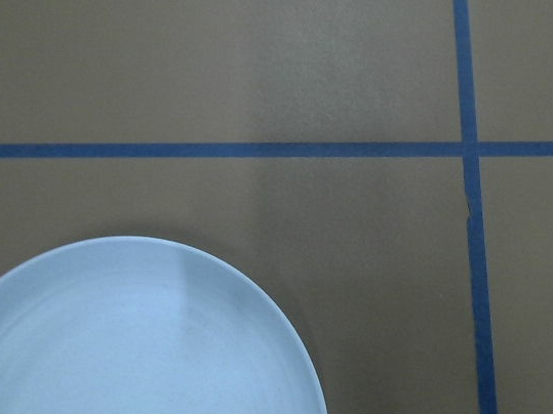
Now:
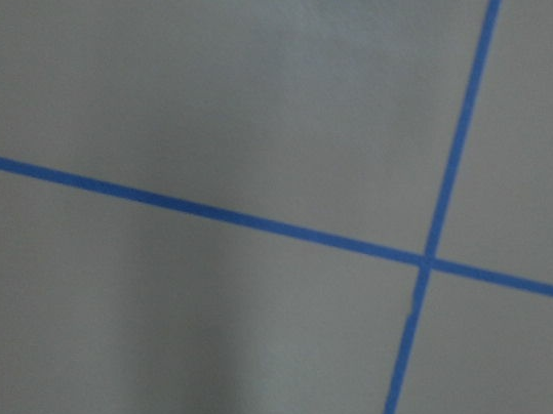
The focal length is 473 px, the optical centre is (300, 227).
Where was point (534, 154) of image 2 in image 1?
out of view
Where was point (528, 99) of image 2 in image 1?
out of view
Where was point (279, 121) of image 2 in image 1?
out of view
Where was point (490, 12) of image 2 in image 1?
out of view
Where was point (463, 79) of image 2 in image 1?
out of view
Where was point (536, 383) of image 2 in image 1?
out of view
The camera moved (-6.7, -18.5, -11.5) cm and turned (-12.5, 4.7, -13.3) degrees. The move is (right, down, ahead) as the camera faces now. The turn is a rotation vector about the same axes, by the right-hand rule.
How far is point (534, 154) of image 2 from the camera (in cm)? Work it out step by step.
Match in image 1: out of view, so can't triangulate
Estimated depth ≈ 41.9 cm
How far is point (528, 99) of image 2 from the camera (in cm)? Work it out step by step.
Match in image 1: out of view, so can't triangulate
Estimated depth ≈ 41.5 cm
